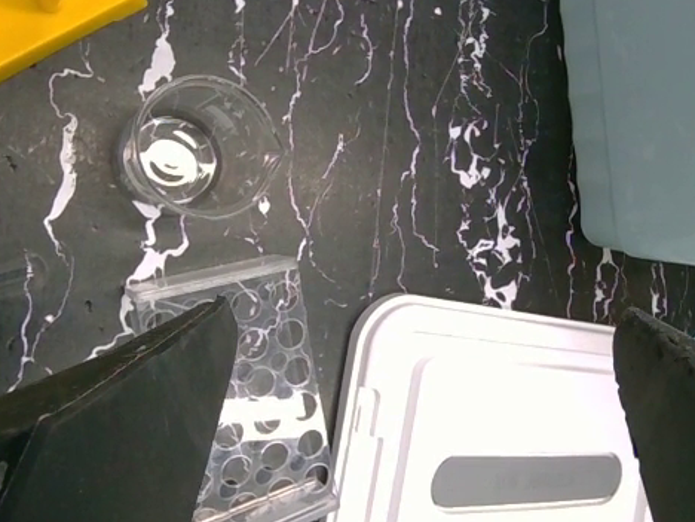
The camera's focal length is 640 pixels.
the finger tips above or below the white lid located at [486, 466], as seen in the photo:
above
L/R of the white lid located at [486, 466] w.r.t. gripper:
right
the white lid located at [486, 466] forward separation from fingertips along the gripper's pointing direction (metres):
0.07
